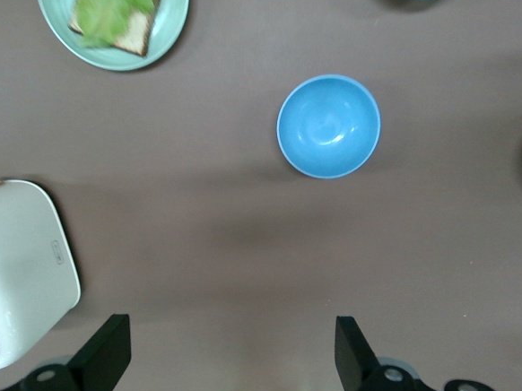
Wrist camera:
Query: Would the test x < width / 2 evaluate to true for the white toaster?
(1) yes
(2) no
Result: 1
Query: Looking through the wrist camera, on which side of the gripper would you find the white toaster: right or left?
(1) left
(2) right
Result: 1
